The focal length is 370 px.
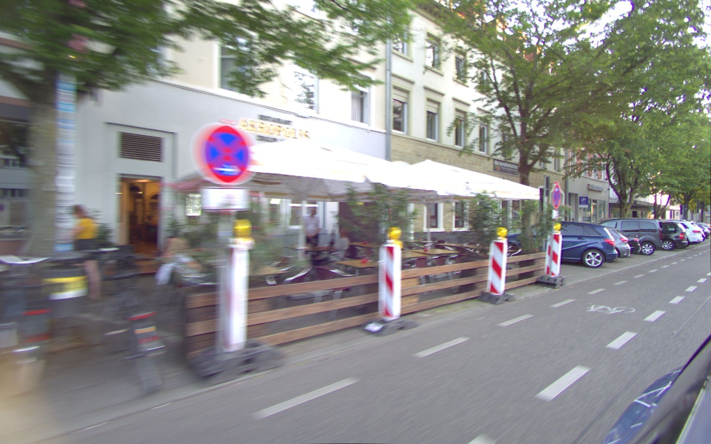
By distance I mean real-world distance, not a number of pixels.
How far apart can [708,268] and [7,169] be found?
22.3 meters

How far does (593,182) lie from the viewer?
29.8 metres

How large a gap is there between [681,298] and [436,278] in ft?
15.7

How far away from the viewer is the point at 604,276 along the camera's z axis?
10.5m

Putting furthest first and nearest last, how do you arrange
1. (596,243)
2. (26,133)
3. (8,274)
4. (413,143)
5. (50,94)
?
(413,143) → (596,243) → (26,133) → (50,94) → (8,274)

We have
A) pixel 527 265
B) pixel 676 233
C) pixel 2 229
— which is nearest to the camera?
pixel 527 265

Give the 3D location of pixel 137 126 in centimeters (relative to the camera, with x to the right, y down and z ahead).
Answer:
(-520, -214, 895)

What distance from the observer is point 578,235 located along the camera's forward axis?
12.9m

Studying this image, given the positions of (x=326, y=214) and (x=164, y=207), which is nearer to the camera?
(x=164, y=207)

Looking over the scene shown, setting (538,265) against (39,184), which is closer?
(39,184)

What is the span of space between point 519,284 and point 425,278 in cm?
220

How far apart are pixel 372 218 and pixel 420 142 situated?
11.2 metres

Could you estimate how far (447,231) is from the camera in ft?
56.1

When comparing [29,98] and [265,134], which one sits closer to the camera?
[29,98]

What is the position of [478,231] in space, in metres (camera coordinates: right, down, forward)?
(2.74, 0.27, 7.88)

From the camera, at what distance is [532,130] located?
39.9ft

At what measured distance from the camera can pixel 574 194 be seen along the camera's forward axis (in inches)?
1133

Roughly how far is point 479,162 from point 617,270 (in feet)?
28.2

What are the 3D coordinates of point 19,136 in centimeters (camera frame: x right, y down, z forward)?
(-942, -223, 1046)

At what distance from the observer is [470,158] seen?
1835 centimetres

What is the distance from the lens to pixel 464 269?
7.56 metres

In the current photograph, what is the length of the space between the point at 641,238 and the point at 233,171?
18907 millimetres

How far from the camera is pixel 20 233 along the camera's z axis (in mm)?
7734
